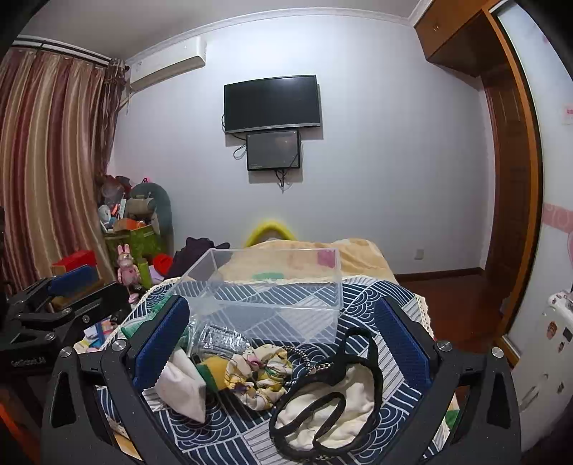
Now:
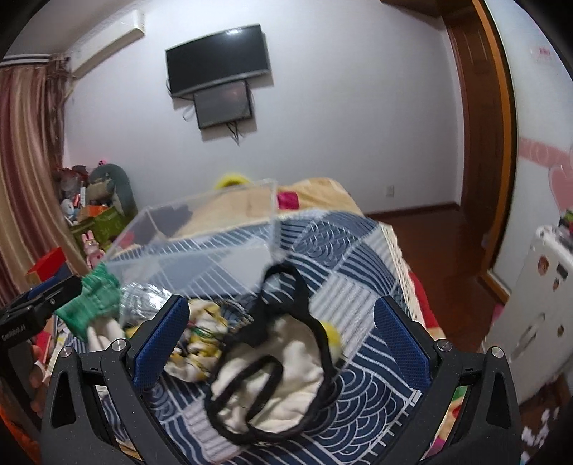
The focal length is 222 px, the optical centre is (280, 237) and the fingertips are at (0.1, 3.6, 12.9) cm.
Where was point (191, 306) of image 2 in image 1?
[265, 348]
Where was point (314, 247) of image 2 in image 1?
[364, 311]
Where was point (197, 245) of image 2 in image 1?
[256, 292]
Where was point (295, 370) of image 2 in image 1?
[354, 404]
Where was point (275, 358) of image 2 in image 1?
[342, 394]
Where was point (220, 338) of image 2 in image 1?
[284, 377]
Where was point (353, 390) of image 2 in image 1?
[388, 422]
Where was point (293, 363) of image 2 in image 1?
[353, 398]
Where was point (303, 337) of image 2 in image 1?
[363, 380]
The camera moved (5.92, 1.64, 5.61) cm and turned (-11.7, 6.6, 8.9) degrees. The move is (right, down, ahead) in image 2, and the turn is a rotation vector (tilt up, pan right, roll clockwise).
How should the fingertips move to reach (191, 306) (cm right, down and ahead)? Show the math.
In image 1: (265, 348)
Lens distortion: too large to triangulate
Depth ≈ 20.1 cm
Right of the camera ≈ -8.8 cm
Down from the camera ≈ 6.8 cm
Offset = (right, down, depth) − fingertips = (-8.8, 6.8, 20.1) − (0.1, 3.6, 12.9) = (-8.9, 3.2, 7.2) cm
Between the fingers? no
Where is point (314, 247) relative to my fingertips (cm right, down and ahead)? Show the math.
In image 1: (364, 311)
Lens distortion: too large to triangulate
Depth ≈ 28.1 cm
Right of the camera = (x − centre x) × depth / focal length = (314 − 280) × 28.1 / 222 = 4.3 cm
Down from the camera = (y − centre y) × depth / focal length = (247 − 237) × 28.1 / 222 = 1.3 cm
Offset = (right, down, depth) − fingertips = (4.3, 1.3, 28.1) − (0.1, 3.6, 12.9) = (4.2, -2.3, 15.2) cm
Between the fingers? no
